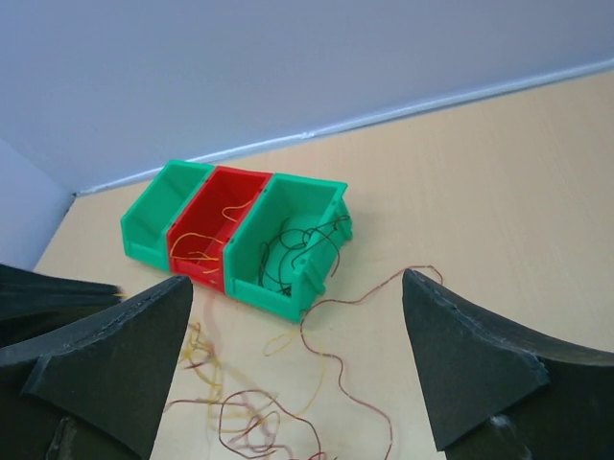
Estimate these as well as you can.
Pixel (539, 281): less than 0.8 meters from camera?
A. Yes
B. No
A
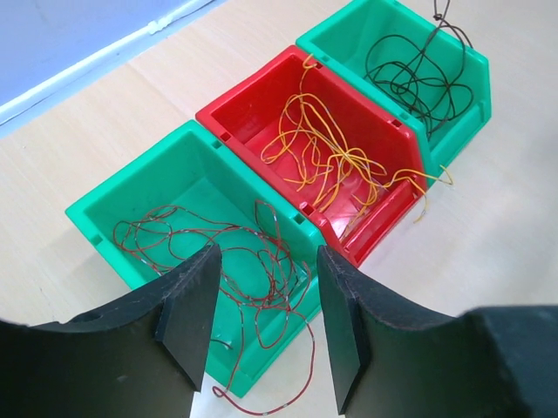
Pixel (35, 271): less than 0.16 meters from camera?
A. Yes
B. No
B
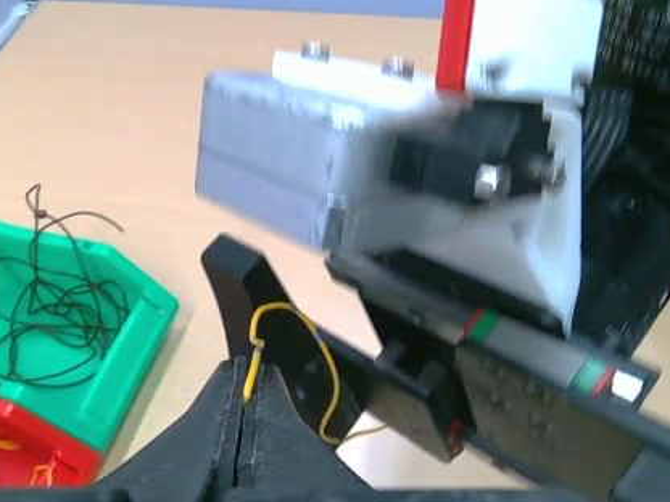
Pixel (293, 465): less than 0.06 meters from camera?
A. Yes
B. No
B
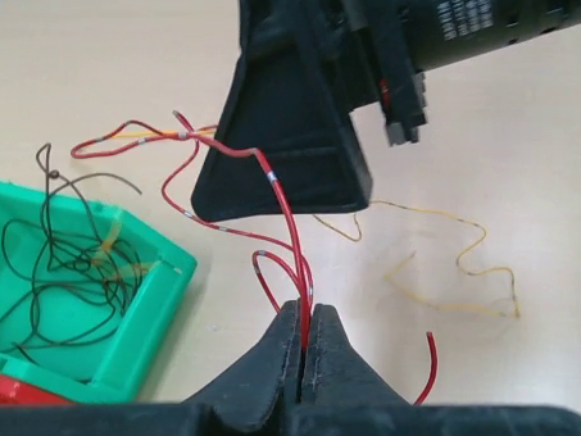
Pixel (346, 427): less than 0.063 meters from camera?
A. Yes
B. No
A
